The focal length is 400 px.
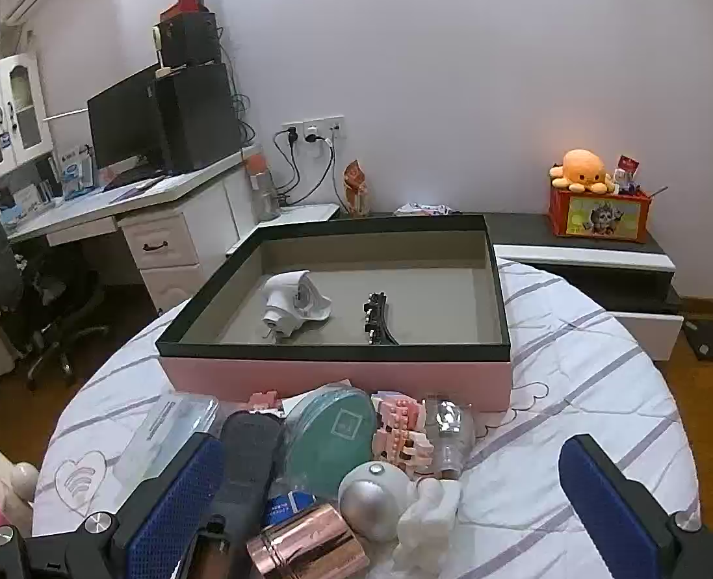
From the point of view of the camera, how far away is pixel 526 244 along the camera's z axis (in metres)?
1.145

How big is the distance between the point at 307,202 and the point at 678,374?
1555mm

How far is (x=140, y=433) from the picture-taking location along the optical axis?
25.4 centimetres

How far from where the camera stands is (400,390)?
268mm

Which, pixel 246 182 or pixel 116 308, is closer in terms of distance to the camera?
pixel 246 182

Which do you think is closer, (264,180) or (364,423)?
(364,423)

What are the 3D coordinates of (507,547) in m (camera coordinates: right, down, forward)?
(0.081, 0.139, 0.174)

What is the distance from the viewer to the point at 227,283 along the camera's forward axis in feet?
1.379

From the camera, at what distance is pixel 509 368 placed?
243 millimetres

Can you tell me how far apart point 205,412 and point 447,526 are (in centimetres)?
18.5

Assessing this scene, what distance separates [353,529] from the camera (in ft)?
0.605

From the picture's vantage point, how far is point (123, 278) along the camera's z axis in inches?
85.41

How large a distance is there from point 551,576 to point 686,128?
61.66 inches

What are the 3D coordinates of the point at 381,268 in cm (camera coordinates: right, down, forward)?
(2.9, -2.5, 46.5)

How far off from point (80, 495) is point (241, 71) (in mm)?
1538

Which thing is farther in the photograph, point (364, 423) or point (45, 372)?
point (45, 372)

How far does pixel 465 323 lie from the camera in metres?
0.353

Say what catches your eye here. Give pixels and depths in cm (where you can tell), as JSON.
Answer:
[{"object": "clear bulb", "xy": [448, 432]}, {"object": "black remote", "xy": [228, 524], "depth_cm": 19.1}, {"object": "plush octopus", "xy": [583, 167], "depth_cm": 104.4}, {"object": "black hair clip", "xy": [377, 318], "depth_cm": 35.9}, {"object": "rose-gold can", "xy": [309, 552], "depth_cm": 16.3}, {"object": "round striped table", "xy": [527, 561], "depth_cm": 16.3}]
